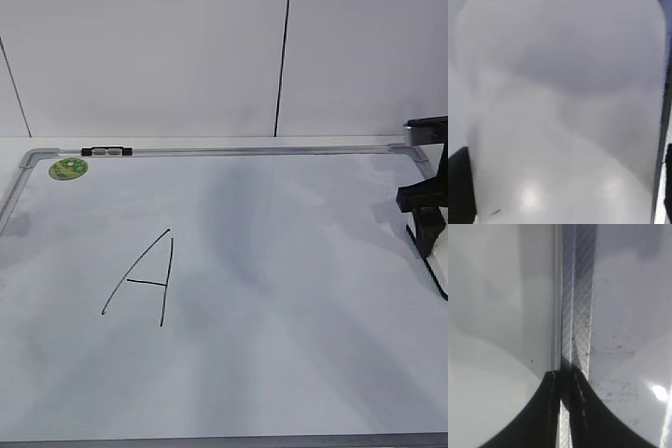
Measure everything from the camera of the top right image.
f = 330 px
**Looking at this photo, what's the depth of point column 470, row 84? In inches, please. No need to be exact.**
Roughly 4 inches.

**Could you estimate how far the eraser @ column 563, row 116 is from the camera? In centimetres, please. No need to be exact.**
It's roughly 11 centimetres from the lens.

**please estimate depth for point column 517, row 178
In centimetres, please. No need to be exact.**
Approximately 12 centimetres.

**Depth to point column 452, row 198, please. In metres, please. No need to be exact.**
About 0.10 metres from the camera.

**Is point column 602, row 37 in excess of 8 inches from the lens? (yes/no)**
No

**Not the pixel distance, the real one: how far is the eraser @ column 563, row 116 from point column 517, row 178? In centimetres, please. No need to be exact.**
My estimate is 3 centimetres.

